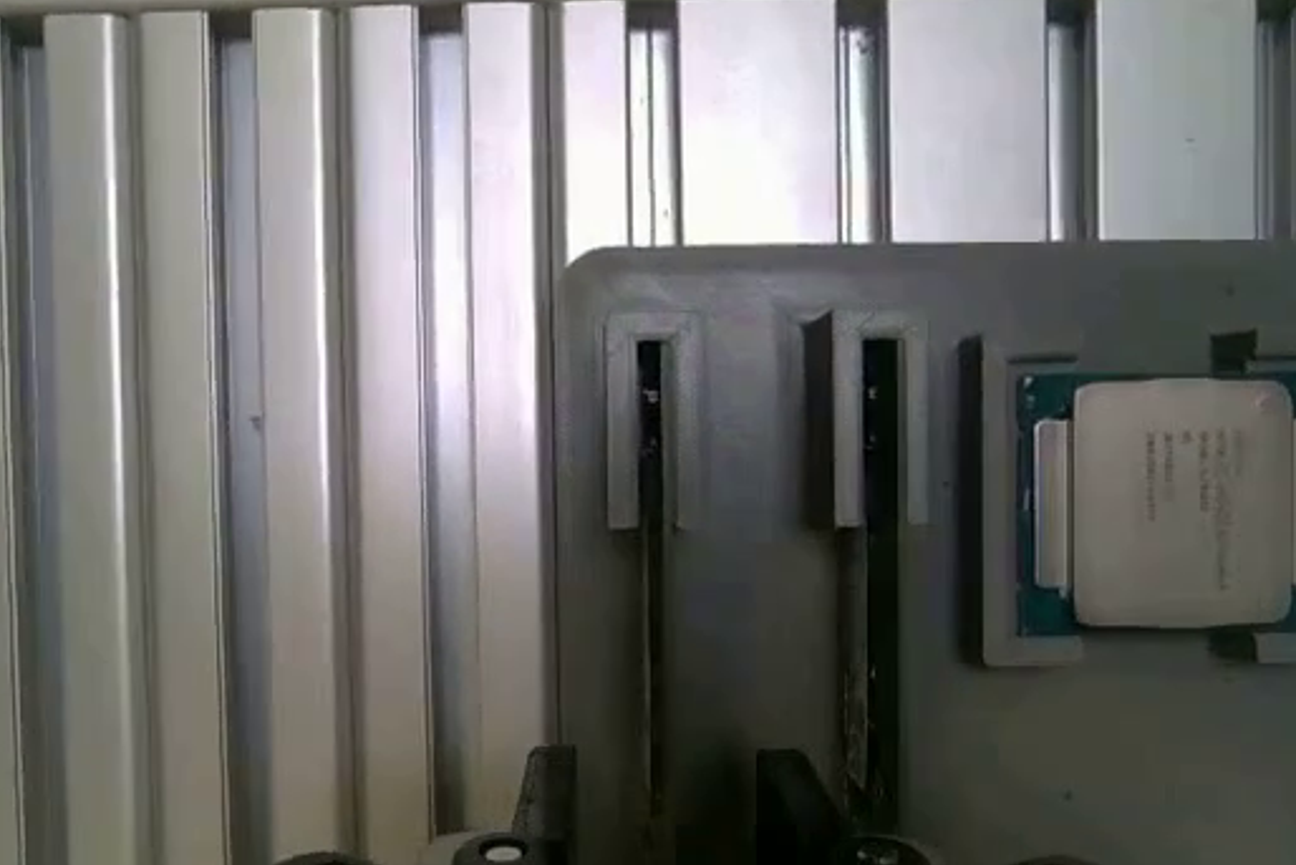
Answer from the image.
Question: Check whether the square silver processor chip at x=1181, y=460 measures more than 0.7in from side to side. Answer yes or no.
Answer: Yes.

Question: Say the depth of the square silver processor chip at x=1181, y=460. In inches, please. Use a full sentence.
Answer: The depth of the square silver processor chip at x=1181, y=460 is 6.6in.

